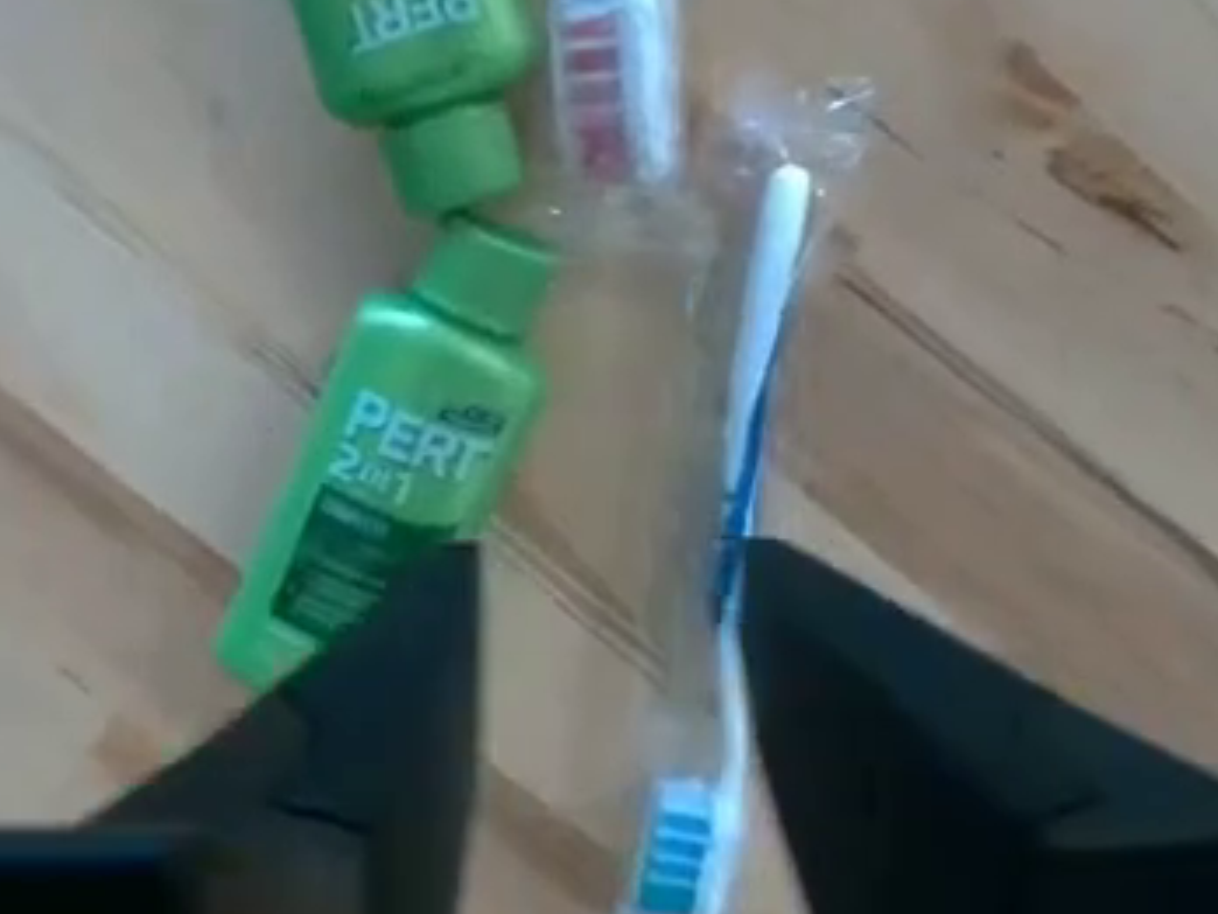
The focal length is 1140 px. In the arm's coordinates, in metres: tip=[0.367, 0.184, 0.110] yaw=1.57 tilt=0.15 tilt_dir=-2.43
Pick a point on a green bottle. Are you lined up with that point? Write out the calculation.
Green bottle: at (432, 400)
Spot straight below the gripper: (634, 338)
Error right in the picture ≈ -0.034 m
Error up in the picture ≈ -0.006 m
Picture right, in the arm's axes = (cos(yaw), sin(yaw)) = (cos(1.57), sin(1.57)) = (0.001, 1.000)
Picture up, in the arm's axes = (-sin(yaw), cos(yaw)) = (-1.000, 0.001)
Move = error right × picture right + error up × picture up = -0.034 × (0.001, 1.000) + (-0.006) × (-1.000, 0.001) = (0.006, -0.034) m
Goal = tip + move = (0.367, 0.184) + (0.006, -0.034) = (0.373, 0.150) m
Length of the move = √(0.006² + (-0.034)²) = 0.035 m
Lined up (within 0.02 m)? 0.035 ≥ 0.02, so no
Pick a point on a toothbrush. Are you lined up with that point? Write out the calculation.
Toothbrush: at (694, 821)
Spot straight below the gripper: (634, 338)
Error right in the picture ≈ 0.015 m
Error up in the picture ≈ -0.097 m
Picture right, in the arm's axes = (cos(yaw), sin(yaw)) = (cos(1.57), sin(1.57)) = (0.001, 1.000)
Picture up, in the arm's axes = (-sin(yaw), cos(yaw)) = (-1.000, 0.001)
Move = error right × picture right + error up × picture up = 0.015 × (0.001, 1.000) + (-0.097) × (-1.000, 0.001) = (0.097, 0.015) m
Goal = tip + move = (0.367, 0.184) + (0.097, 0.015) = (0.464, 0.199) m
Length of the move = √(0.097² + 0.015²) = 0.098 m
Lined up (within 0.02 m)? 0.098 ≥ 0.02, so no
